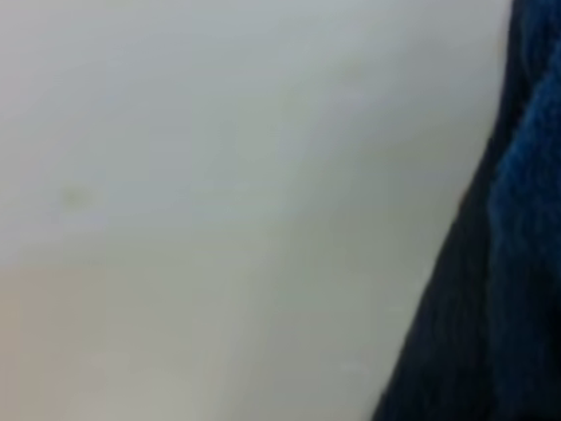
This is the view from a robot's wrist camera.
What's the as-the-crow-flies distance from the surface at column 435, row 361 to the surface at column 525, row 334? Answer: Roughly 16 mm
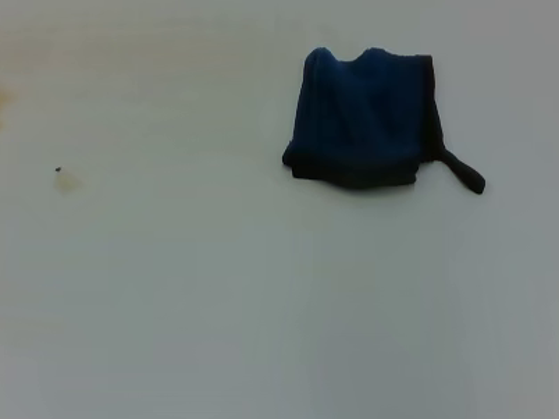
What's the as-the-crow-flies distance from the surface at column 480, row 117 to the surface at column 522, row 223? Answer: Roughly 96 mm
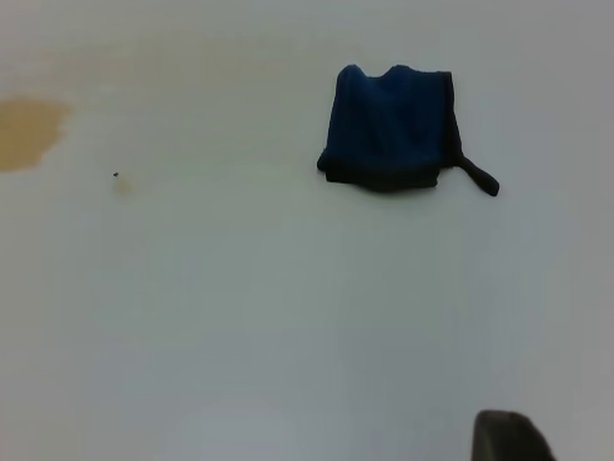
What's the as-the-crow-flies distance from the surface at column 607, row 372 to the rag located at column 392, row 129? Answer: Roughly 237 mm
